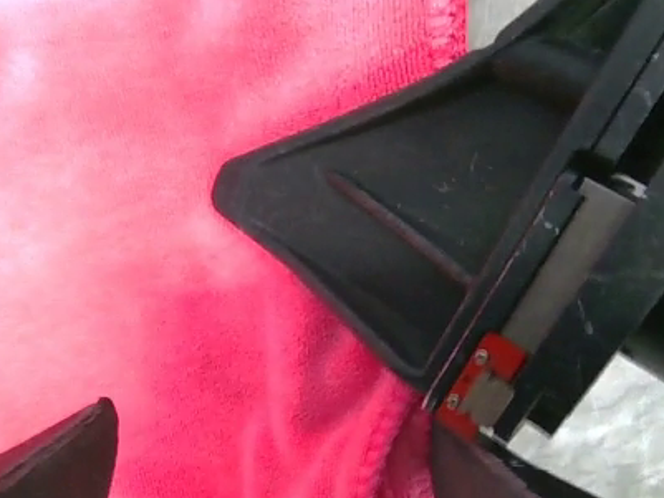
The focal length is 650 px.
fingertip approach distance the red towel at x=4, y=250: 55 mm
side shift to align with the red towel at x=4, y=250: left: 78 mm
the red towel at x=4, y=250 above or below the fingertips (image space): above
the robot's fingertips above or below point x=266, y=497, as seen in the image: above
